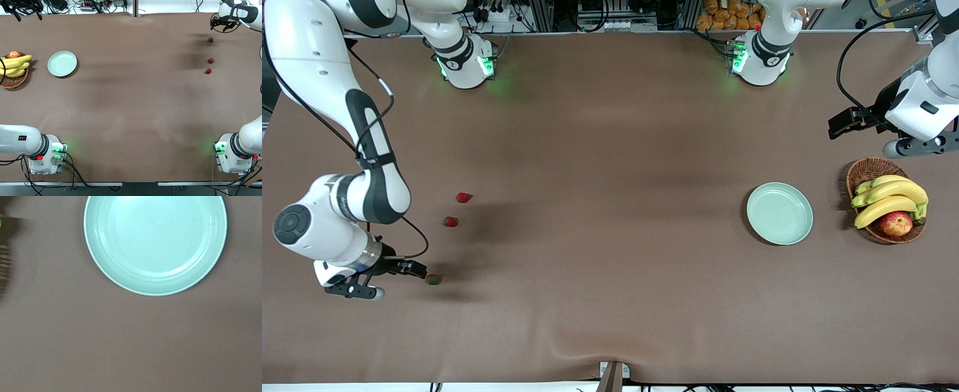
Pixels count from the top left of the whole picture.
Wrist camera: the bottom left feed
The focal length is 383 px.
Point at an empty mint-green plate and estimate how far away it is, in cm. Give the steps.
Pixel: (155, 223)
Edge pixels: (83, 223), (228, 223)
Span in the image = 228 - 83 = 145 px
Real span ~ 20.0 cm
Depth = focal length * real span / span in the image = 383 * 20.0 / 145 = 52.8 cm
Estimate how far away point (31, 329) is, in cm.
61.5
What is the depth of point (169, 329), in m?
0.60
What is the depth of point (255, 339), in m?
0.59
